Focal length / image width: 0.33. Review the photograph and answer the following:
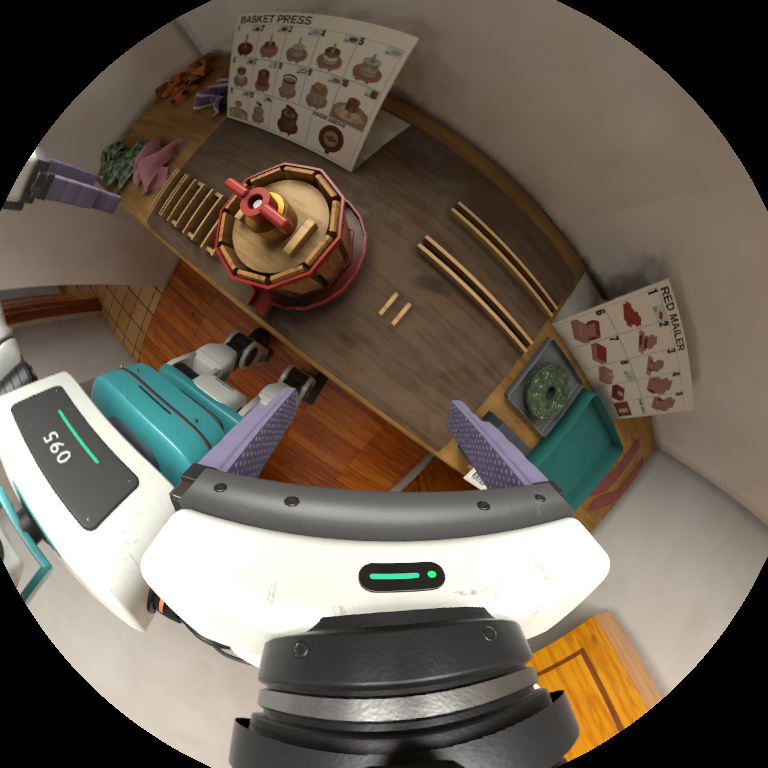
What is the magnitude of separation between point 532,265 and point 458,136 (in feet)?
1.152

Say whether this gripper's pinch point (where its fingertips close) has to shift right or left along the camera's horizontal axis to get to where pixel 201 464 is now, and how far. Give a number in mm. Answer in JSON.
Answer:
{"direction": "left", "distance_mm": 69}

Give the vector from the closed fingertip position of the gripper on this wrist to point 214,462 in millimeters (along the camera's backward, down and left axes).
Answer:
(120, 14, 63)

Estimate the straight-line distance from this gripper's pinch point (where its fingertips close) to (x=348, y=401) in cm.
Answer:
121.0

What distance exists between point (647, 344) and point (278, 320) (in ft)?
2.555

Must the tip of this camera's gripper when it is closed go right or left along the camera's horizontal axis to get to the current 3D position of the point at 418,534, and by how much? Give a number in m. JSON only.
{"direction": "right", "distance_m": 0.018}

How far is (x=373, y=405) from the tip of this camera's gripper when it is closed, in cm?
30.9

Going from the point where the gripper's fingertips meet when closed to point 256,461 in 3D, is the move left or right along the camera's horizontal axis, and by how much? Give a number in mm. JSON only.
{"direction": "left", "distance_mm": 58}

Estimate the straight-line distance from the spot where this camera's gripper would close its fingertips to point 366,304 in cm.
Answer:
29.3

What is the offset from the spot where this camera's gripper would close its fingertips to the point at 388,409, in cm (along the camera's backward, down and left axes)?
(-29.7, 3.1, -1.8)

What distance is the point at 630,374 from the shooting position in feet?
1.359

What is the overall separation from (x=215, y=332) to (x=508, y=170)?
154.7 cm

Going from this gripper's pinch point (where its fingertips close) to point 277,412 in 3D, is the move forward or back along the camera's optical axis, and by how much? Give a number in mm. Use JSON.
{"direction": "back", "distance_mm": 54}

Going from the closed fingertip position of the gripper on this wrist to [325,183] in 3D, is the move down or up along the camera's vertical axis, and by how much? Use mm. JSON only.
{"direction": "up", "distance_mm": 262}

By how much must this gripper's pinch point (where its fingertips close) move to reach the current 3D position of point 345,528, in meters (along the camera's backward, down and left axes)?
(0.149, 0.018, 0.001)

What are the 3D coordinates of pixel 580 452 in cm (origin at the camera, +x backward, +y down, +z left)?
(-59.4, 21.0, -60.1)

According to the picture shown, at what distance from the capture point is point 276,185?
0.244 metres

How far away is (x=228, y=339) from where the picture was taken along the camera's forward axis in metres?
0.799

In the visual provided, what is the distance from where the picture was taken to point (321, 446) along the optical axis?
1465 mm

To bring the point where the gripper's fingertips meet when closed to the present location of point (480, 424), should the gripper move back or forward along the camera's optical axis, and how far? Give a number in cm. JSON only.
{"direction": "back", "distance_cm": 4.7}
